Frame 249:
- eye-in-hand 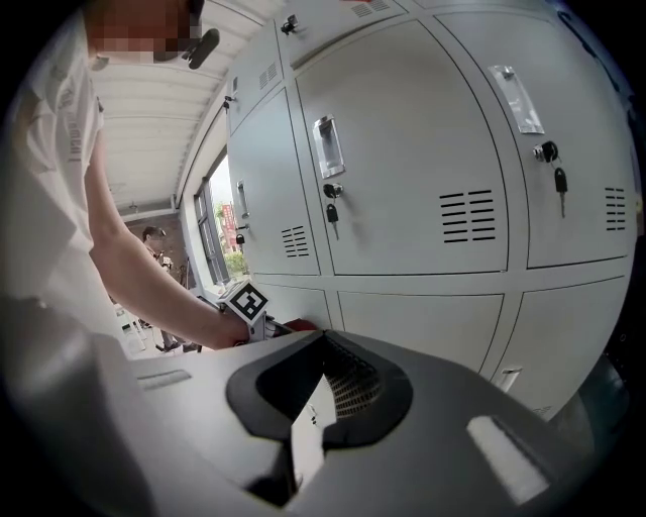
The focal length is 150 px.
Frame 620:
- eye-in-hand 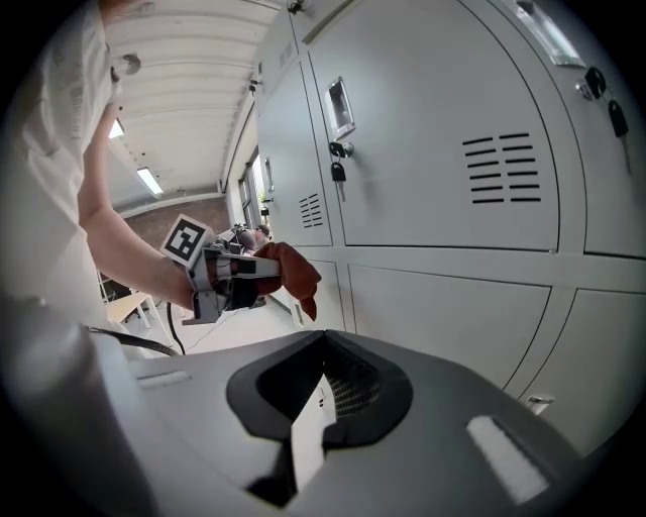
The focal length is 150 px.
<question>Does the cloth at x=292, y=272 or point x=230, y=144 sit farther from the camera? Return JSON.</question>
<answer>{"value": "point x=230, y=144"}</answer>
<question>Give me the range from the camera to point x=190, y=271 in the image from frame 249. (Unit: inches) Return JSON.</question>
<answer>{"value_in": 126.9}</answer>
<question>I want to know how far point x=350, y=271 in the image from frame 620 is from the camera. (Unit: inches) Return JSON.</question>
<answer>{"value_in": 9.4}</answer>
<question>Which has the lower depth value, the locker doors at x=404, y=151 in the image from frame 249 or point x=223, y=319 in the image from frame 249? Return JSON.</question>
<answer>{"value": "locker doors at x=404, y=151 in the image from frame 249"}</answer>
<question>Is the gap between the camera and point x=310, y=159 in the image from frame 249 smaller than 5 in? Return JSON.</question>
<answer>{"value": false}</answer>
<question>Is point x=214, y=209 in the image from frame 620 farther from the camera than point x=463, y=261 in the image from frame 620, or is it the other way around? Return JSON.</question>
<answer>{"value": "point x=214, y=209 in the image from frame 620"}</answer>
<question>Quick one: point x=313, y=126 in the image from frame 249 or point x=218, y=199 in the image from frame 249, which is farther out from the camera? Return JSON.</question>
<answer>{"value": "point x=218, y=199 in the image from frame 249"}</answer>
